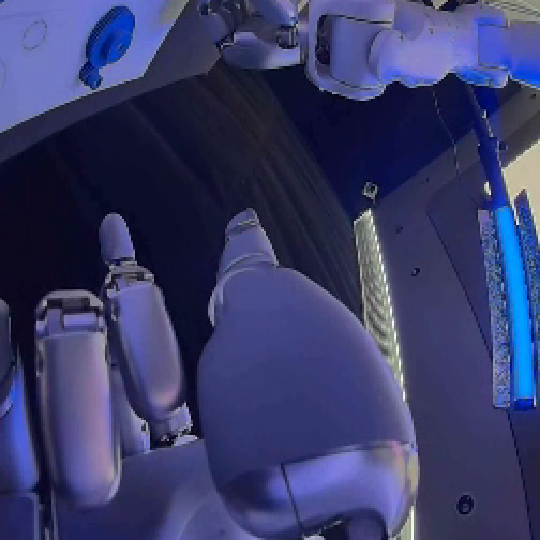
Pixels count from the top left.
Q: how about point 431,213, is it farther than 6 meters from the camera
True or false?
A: false
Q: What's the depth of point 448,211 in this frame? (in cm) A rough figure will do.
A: around 251 centimeters
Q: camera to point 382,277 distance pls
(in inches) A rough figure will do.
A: around 104 inches
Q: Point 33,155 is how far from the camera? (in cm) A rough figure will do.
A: around 28 centimeters
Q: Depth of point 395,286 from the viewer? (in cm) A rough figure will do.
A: around 252 centimeters
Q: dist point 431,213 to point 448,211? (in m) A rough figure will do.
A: around 0.18 meters
